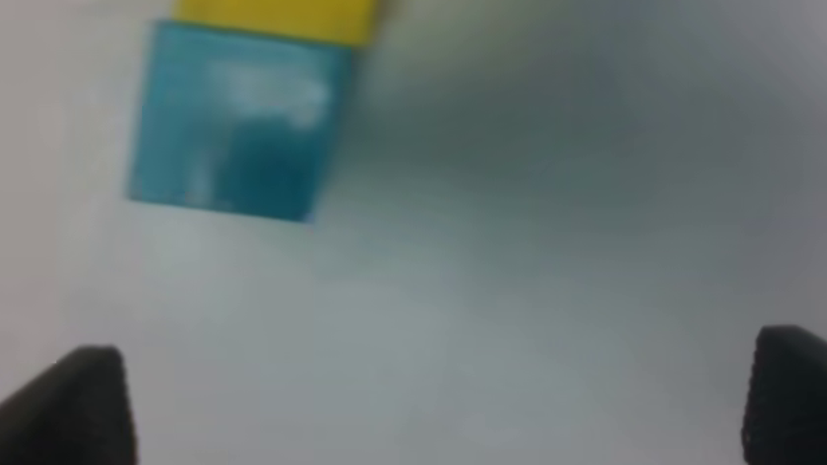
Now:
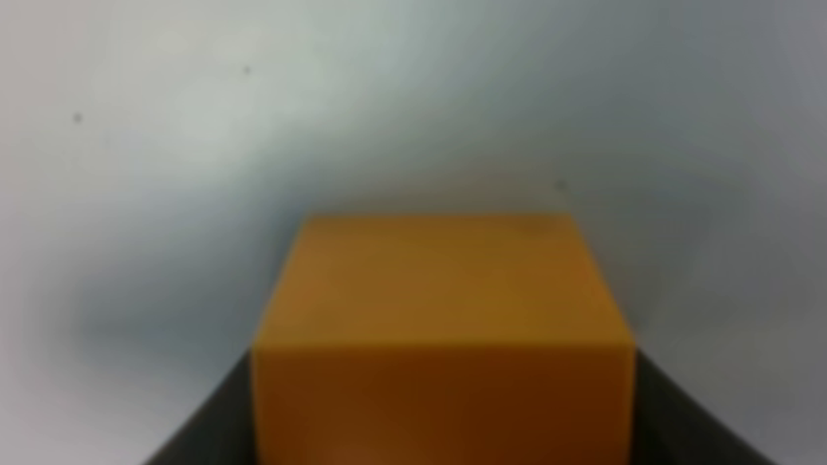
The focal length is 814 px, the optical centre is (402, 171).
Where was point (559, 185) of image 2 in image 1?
out of view
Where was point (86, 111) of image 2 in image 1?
out of view
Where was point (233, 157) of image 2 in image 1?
out of view
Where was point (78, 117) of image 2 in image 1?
out of view
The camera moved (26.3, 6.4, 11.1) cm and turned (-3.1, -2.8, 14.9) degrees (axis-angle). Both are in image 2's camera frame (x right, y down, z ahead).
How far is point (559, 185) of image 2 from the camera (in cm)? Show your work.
Match in image 1: out of view, so can't triangulate
Depth ≈ 12.0 cm
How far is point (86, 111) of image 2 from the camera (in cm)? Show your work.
Match in image 1: out of view, so can't triangulate
Depth ≈ 12.0 cm
